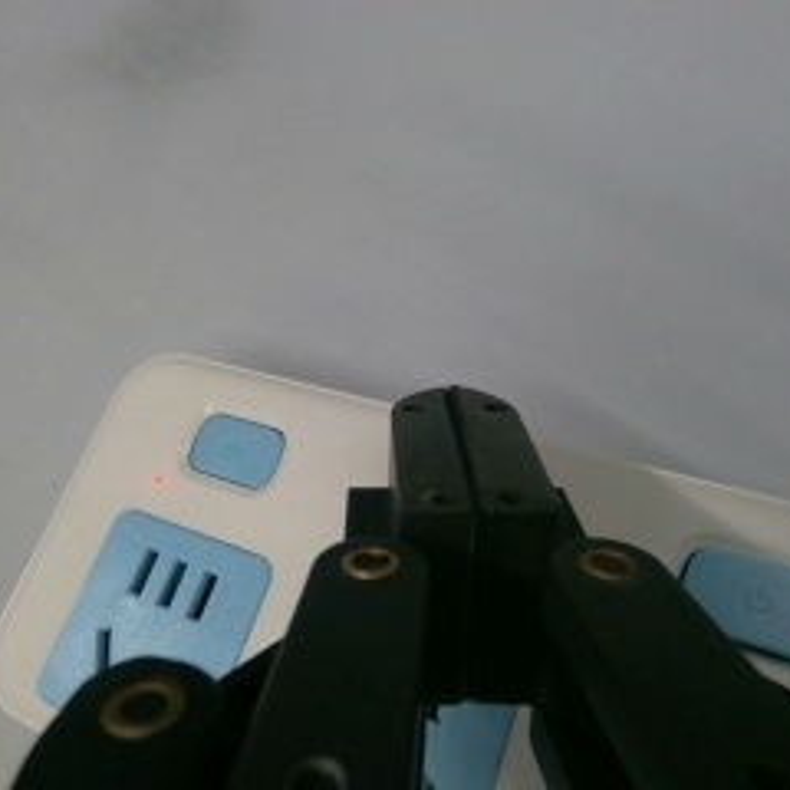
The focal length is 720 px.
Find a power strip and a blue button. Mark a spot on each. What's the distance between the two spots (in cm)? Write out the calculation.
Power strip: pixel (199, 518), depth ≈ 12.2 cm
Blue button: pixel (238, 452), depth ≈ 12.5 cm
Offset in the image plane ≈ 1.3 cm
Depth offset = 12.5 - 12.2 = 0.3 cm
Straight-line distance = √(offset in the image plane² + depth offset²) = √(1.3² + 0.3²) = 1.3 cm
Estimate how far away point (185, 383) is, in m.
0.135
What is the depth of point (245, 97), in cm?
20.5
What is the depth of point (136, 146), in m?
0.211
